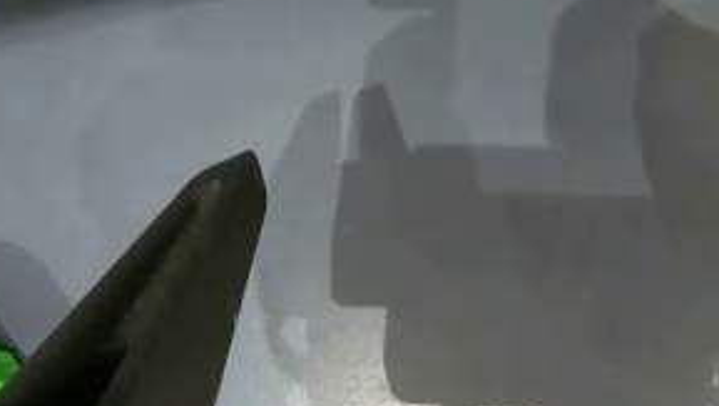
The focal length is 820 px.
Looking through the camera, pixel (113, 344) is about 97 mm away.
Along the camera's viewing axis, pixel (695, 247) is 167 mm out.
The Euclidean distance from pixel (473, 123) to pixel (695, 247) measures 56 mm.
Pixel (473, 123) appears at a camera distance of 183 mm.
